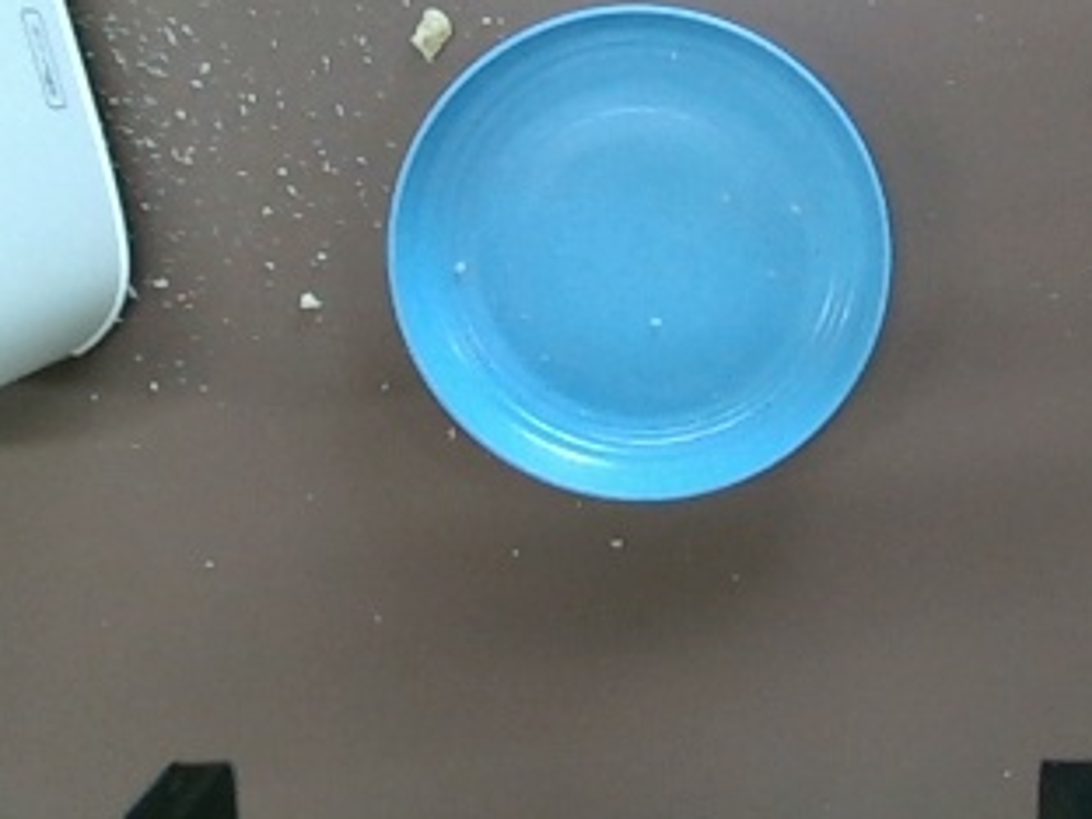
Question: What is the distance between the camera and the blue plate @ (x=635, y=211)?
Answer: 55.1 cm

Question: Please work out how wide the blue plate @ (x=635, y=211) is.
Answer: 19.8 cm

